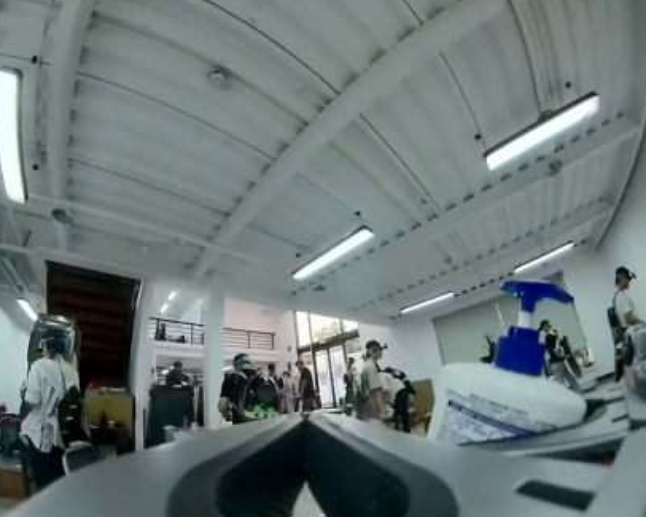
Can you tell if the surface at 161,158 is more than 3 m away from the camera?
A. No
B. Yes
A

In terms of distance to the camera, which is greater: the surface at 201,248 or the surface at 129,212?
A. the surface at 201,248
B. the surface at 129,212
A

Depth of the surface at 476,323 from the viewer?
A. 2.51 m
B. 4.55 m
B

